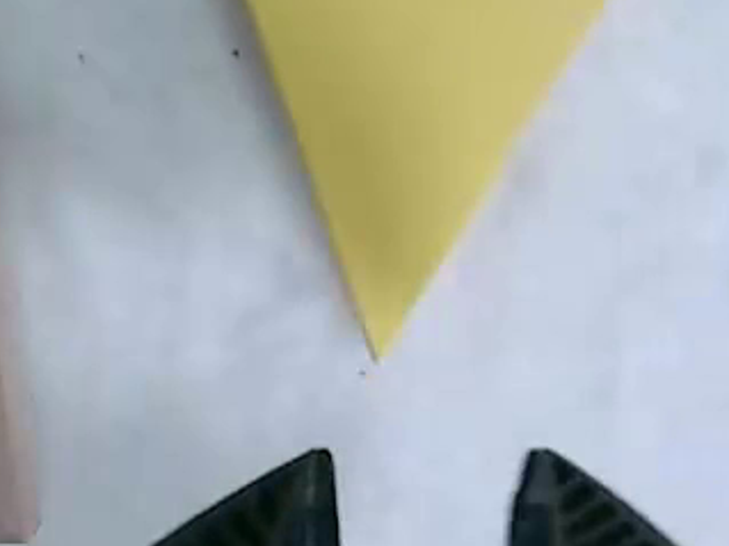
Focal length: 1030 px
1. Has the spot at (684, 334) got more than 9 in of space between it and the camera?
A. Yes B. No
B. No
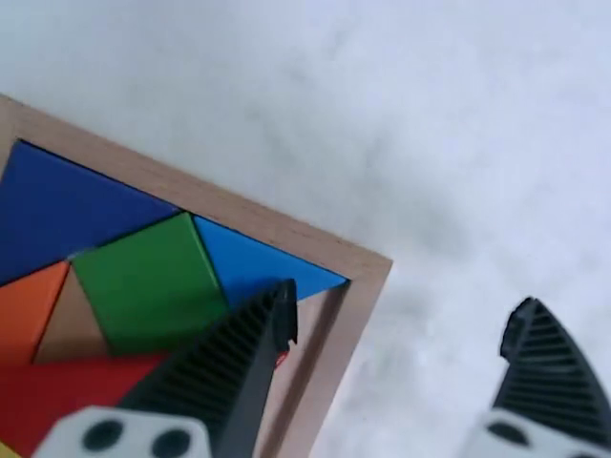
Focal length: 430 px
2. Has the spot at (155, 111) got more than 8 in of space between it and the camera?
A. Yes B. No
B. No
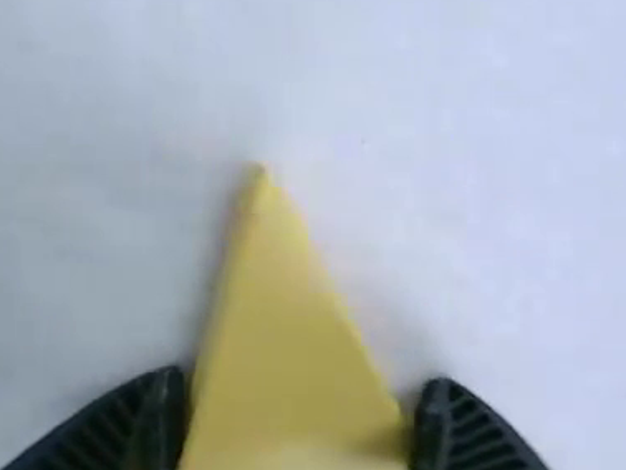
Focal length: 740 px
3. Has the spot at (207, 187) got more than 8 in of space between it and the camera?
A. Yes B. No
B. No
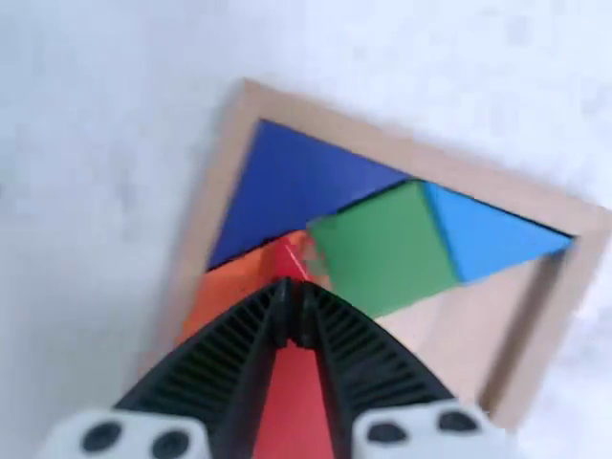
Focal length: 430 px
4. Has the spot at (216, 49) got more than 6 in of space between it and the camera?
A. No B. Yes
A. No
